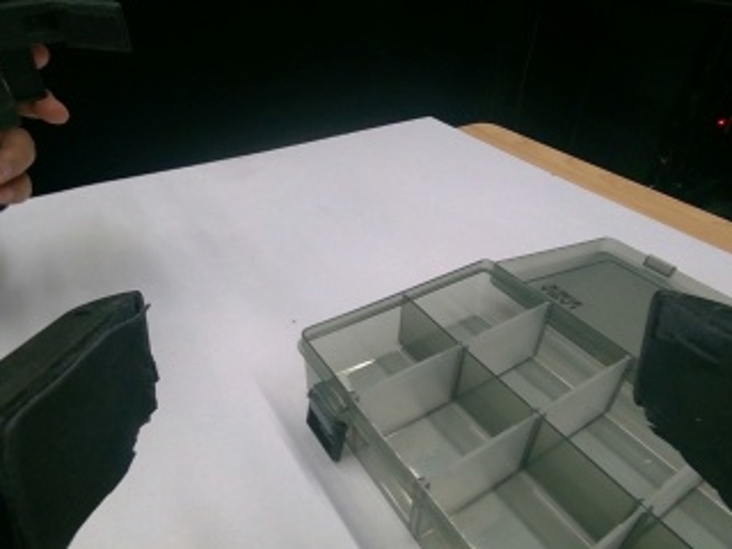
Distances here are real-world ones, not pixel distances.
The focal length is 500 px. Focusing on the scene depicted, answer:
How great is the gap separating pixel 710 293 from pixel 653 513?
0.215m

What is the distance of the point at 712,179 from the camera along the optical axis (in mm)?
1678

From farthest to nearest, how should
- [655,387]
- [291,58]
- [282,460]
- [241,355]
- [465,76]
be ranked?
[465,76], [291,58], [241,355], [282,460], [655,387]

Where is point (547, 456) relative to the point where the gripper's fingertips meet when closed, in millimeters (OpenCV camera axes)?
(74, 72, 105)

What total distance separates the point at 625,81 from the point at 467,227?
1.166 m

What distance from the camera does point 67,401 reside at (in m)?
0.058

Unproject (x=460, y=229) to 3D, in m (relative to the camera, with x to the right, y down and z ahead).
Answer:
(0.078, -0.037, 0.417)

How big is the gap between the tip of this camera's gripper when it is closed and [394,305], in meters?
0.162

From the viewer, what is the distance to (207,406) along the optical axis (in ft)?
0.853

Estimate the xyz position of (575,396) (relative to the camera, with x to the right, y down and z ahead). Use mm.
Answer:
(93, 55, 225)

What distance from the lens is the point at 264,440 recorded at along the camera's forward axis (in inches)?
9.62

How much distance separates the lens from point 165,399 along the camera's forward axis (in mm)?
261

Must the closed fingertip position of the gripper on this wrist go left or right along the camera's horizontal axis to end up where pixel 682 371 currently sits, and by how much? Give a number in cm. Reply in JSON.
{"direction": "right", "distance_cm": 4.6}

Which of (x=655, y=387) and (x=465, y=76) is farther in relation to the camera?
(x=465, y=76)

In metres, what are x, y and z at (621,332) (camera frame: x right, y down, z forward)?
(0.152, 0.035, 0.301)

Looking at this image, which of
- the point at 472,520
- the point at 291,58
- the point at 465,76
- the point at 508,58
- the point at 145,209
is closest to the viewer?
the point at 472,520

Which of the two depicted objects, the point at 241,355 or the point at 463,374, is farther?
the point at 241,355

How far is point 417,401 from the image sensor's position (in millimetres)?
247

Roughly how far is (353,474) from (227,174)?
348 mm

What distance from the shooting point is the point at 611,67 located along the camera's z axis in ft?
4.271

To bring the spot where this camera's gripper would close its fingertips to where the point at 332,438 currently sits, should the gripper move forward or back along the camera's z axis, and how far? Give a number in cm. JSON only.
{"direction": "forward", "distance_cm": 11.3}

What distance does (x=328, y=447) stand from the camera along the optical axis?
0.760 ft

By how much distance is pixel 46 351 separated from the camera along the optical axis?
6.1cm

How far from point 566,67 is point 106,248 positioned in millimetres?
1307

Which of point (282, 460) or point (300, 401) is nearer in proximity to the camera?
point (282, 460)

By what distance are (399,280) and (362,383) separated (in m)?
0.104

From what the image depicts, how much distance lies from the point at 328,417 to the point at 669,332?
0.540 ft
